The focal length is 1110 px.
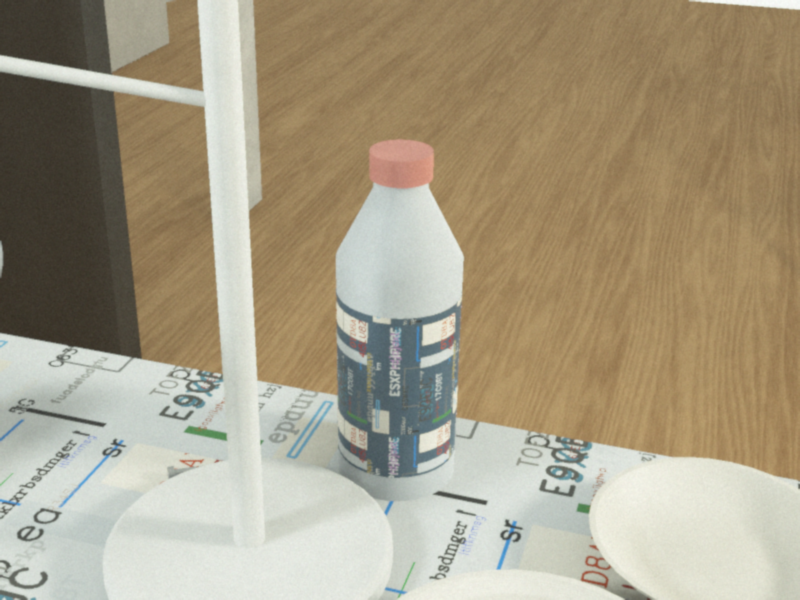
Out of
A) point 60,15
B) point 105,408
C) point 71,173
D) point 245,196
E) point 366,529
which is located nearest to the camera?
point 245,196

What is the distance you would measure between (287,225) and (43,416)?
1.758 m

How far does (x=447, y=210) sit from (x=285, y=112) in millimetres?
795

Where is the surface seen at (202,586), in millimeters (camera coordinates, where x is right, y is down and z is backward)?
(-88, 128, -496)

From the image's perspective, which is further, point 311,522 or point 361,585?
point 311,522

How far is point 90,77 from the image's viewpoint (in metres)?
0.413

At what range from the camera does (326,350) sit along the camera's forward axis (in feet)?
6.276

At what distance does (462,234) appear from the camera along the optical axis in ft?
7.724

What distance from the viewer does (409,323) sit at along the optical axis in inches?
20.73

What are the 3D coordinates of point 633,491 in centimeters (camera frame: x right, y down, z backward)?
(11.8, 9.7, -56.2)

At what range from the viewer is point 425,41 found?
376.5cm

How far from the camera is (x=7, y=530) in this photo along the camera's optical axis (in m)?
0.549

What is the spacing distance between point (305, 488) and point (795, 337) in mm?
1607

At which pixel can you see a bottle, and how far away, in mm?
[398,332], 528 mm

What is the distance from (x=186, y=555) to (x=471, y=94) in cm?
283.4

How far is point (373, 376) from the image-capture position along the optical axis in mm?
542

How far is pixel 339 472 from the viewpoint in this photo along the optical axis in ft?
1.954

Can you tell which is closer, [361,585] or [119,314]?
[361,585]
